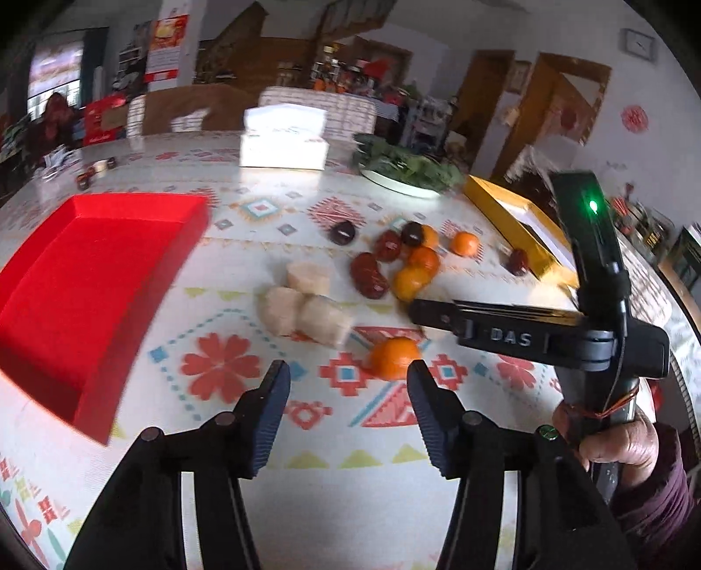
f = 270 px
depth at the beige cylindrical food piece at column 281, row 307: 0.180 meters
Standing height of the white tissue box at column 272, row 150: 0.053 meters
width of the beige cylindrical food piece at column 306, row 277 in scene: 0.031 meters
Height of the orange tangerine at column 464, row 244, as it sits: 0.029 meters
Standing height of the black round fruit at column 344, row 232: 0.022 meters
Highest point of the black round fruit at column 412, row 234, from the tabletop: 0.042 meters
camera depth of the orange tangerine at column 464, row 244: 0.300 meters
